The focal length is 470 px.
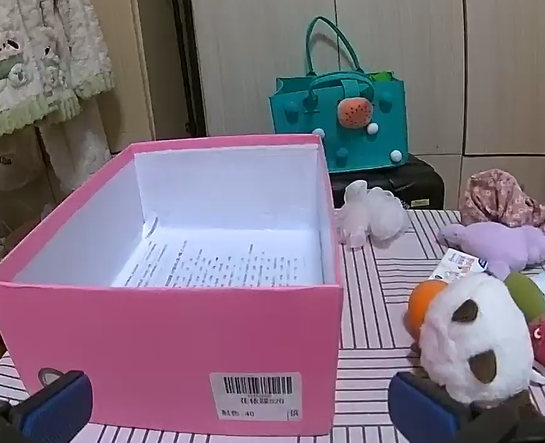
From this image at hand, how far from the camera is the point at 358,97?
3.071ft

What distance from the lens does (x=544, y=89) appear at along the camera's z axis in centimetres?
112.3

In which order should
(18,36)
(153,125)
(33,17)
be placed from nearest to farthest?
(18,36) → (33,17) → (153,125)

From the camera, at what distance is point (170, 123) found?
1.331 metres

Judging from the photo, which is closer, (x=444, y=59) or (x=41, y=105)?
(x=41, y=105)

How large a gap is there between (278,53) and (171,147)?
0.702 metres

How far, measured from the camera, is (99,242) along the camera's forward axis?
0.388 meters

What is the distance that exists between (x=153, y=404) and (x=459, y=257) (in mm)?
293

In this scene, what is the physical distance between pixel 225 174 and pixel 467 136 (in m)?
0.933

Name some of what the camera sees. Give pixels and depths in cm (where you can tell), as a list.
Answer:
- white mesh puff (374, 217)
- purple plush (501, 245): 39.7 cm
- open pink box (169, 344): 22.6 cm

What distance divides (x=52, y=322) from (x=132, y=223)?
252mm

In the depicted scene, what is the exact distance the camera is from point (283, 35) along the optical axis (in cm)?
105.9

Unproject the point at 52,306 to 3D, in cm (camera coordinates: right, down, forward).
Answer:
(-11.5, 4.3, 22.1)

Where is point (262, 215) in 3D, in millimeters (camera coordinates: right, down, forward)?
(-10, -6, 490)

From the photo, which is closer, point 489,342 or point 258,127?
point 489,342

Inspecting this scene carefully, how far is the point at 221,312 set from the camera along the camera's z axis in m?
0.215

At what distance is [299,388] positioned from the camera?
0.770ft

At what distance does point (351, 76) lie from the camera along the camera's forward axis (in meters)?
0.794
